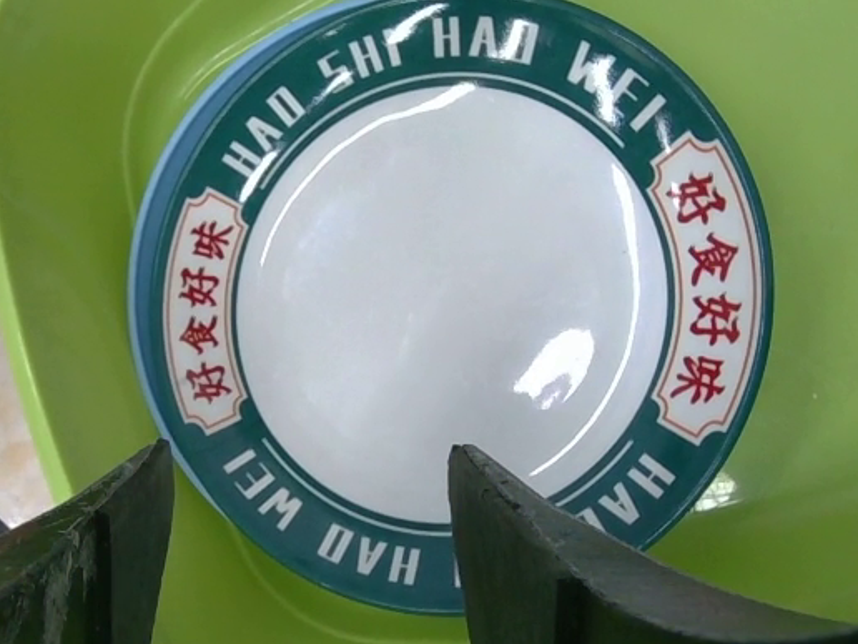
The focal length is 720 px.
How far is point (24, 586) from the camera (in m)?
0.078
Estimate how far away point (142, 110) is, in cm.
28.3
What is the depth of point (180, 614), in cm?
23.1
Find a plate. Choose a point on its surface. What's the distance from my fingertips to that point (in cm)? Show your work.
Where the fingertips would meet: at (310, 460), depth ≈ 14.9 cm
Plate: at (454, 247), depth ≈ 24.5 cm
Ahead = object depth - fingertip depth = 24.5 - 14.9 = 9.6 cm
Right of the fingertips ≈ 4.7 cm
Down from the fingertips ≈ -5.9 cm
Straight-line distance = √(ahead² + right² + down²) = √(9.6² + 4.7² + (-5.9)²) = 12.2 cm
